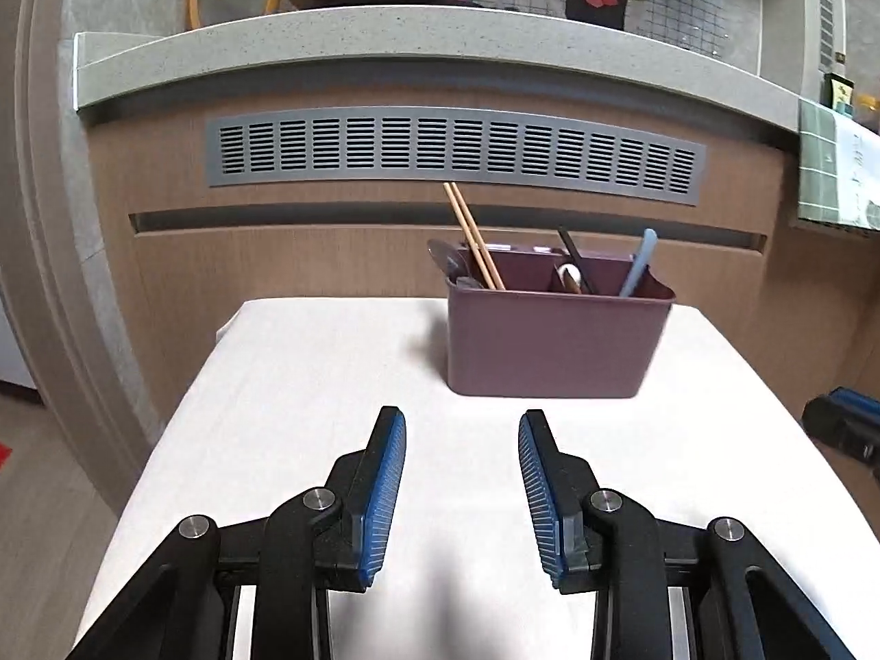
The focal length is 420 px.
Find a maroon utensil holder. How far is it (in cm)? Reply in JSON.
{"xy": [532, 338], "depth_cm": 32.5}
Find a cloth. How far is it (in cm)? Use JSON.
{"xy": [463, 617], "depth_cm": 18.8}
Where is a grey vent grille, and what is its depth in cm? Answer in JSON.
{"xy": [387, 140], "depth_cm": 41.3}
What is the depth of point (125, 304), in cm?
47.3
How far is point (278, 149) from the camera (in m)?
0.405
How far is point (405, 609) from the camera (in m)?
0.190
